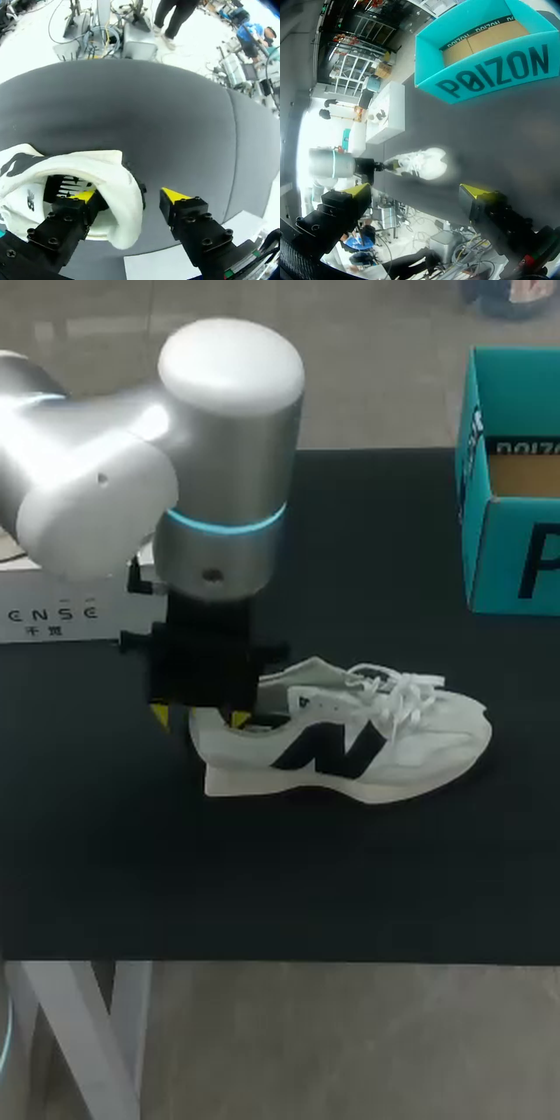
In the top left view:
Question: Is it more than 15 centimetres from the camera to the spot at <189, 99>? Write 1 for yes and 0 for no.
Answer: 1

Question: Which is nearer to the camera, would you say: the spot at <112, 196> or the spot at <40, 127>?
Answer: spot at <112, 196>

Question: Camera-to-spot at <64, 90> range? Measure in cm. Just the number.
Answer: 15.6

